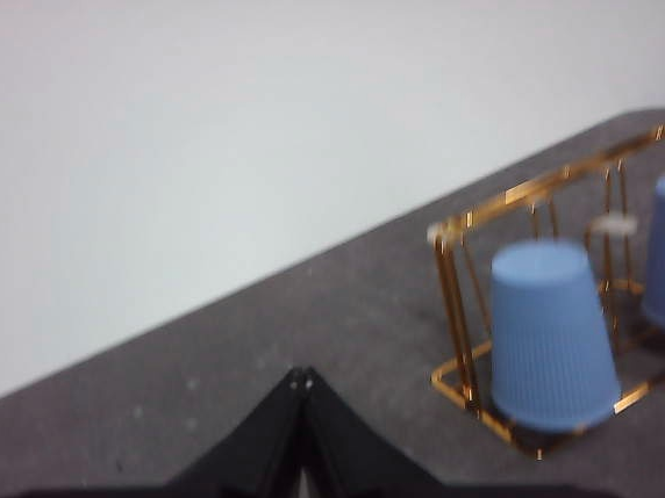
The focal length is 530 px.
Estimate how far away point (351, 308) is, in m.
0.638
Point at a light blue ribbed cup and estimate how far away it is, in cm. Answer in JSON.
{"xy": [555, 383], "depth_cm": 33.5}
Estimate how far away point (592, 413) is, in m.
0.341
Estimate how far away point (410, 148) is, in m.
0.849
